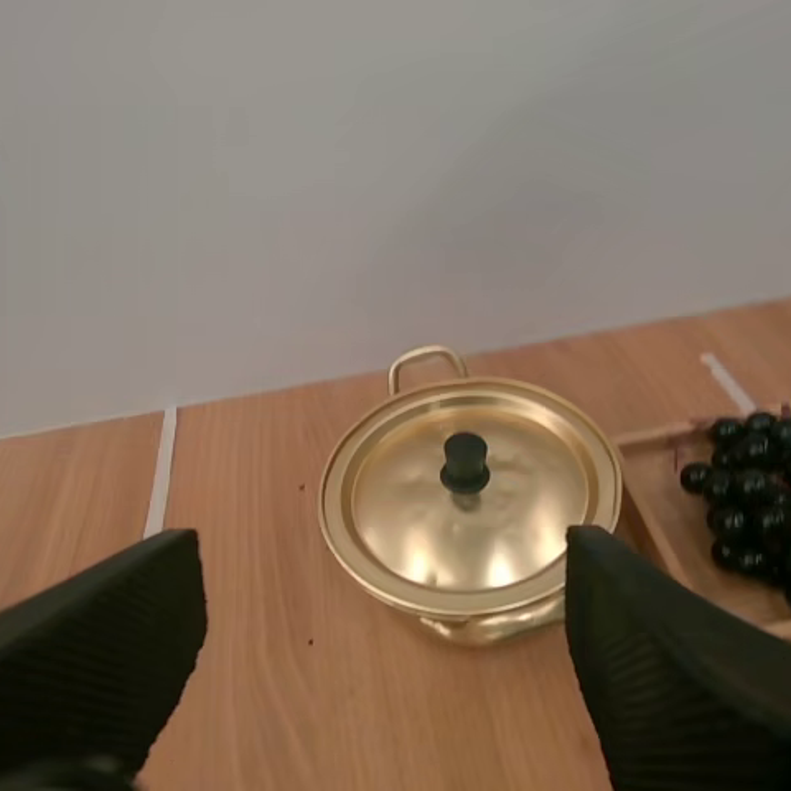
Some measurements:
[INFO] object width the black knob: 2.3cm.
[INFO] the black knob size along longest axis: 3.4cm.
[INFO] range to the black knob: 33.8cm.
